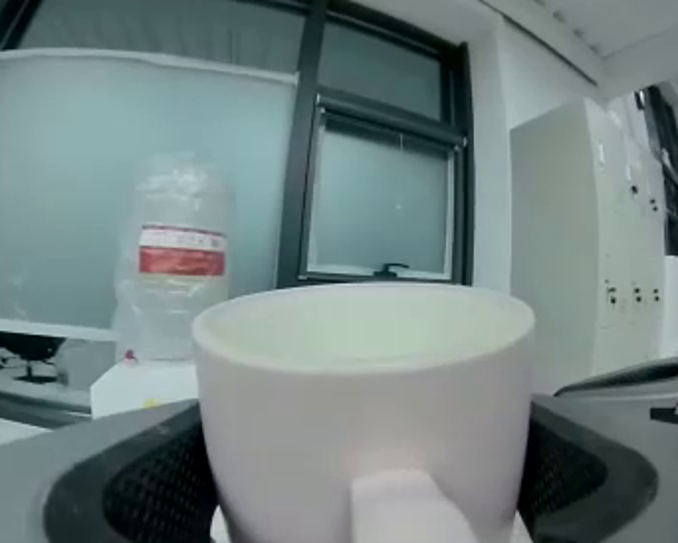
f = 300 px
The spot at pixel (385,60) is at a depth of 1.444 m.
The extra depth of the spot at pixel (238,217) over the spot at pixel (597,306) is 0.355 m.
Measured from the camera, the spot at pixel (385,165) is 1.381 m away.
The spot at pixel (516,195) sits 1.181 m from the camera.
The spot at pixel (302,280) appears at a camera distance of 1.195 m.
